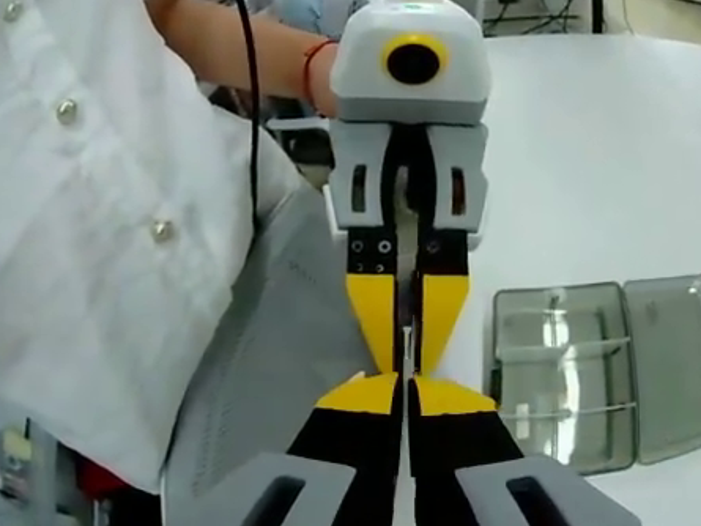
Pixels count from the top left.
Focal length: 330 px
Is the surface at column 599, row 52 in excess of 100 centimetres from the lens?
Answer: nope
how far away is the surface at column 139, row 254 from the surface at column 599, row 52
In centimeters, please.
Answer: It comes to 76.3 centimetres.
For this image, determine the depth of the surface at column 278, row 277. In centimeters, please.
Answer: Approximately 25.9 centimetres.
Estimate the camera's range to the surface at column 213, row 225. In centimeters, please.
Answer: Looks like 18.9 centimetres.
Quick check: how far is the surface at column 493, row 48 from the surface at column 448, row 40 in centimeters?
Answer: Straight line: 60.8 centimetres.
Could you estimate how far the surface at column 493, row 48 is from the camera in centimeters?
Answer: Somewhere near 53.3 centimetres.
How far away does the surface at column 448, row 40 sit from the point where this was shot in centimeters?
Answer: That's 10.4 centimetres.
